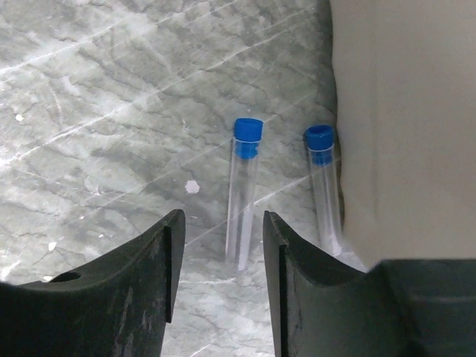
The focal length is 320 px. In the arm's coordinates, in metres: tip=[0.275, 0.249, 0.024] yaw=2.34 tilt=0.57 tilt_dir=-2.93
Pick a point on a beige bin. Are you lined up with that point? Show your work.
Beige bin: at (439, 61)
Going straight down, the gripper lands at: (214, 201)
Error right in the picture ≈ 0.047 m
Error up in the picture ≈ 0.070 m
Picture right, in the arm's axes = (cos(yaw), sin(yaw)) = (cos(2.34), sin(2.34)) = (-0.696, 0.718)
Picture up, in the arm's axes = (-sin(yaw), cos(yaw)) = (-0.718, -0.696)
Move = error right × picture right + error up × picture up = 0.047 × (-0.696, 0.718) + 0.070 × (-0.718, -0.696) = (-0.083, -0.015) m
New position = tip + move = (0.275, 0.249) + (-0.083, -0.015) = (0.192, 0.234) m
Distance to move = √((-0.083)² + (-0.015)²) = 0.084 m
Lined up (within 0.02 m)? 0.084 ≥ 0.02, so no
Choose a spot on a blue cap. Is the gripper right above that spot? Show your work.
Blue cap: at (249, 126)
Going straight down, the gripper lands at: (214, 201)
Error right in the picture ≈ 0.015 m
Error up in the picture ≈ 0.040 m
Picture right, in the arm's axes = (cos(yaw), sin(yaw)) = (cos(2.34), sin(2.34)) = (-0.696, 0.718)
Picture up, in the arm's axes = (-sin(yaw), cos(yaw)) = (-0.718, -0.696)
Move = error right × picture right + error up × picture up = 0.015 × (-0.696, 0.718) + 0.040 × (-0.718, -0.696) = (-0.039, -0.017) m
New position = tip + move = (0.275, 0.249) + (-0.039, -0.017) = (0.236, 0.232) m
Distance to move = √((-0.039)² + (-0.017)²) = 0.043 m
Lined up (within 0.02 m)? 0.043 ≥ 0.02, so no
